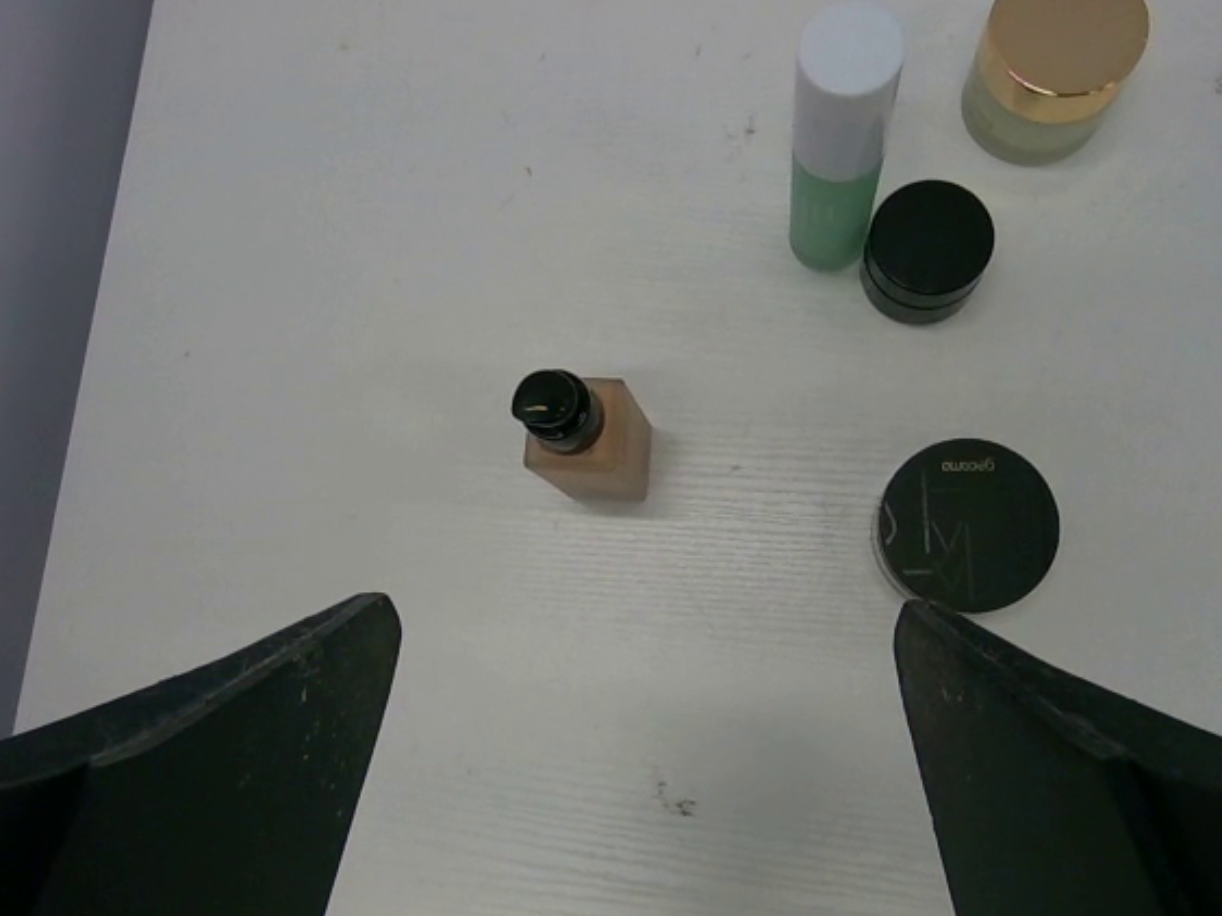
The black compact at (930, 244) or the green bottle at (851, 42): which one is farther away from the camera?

the black compact

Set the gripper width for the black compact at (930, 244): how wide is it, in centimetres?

roughly 4.4 cm

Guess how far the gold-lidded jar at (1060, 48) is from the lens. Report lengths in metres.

roughly 0.295 m

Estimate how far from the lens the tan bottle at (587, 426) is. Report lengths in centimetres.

roughly 25.8 cm

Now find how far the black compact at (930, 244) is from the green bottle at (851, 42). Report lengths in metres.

roughly 0.092 m

